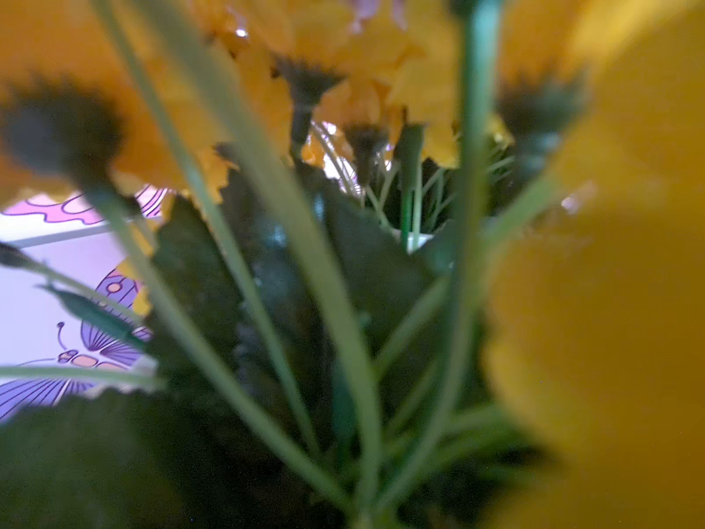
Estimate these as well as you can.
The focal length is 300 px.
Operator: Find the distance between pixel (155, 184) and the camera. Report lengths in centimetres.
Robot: 7.7 centimetres
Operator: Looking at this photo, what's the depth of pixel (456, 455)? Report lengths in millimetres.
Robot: 62 millimetres
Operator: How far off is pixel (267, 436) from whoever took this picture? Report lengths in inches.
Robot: 2.6 inches
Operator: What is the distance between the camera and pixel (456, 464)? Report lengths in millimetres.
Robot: 63 millimetres
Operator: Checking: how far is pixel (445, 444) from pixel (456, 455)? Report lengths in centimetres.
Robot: 0.3 centimetres
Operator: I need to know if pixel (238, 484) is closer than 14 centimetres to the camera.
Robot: yep
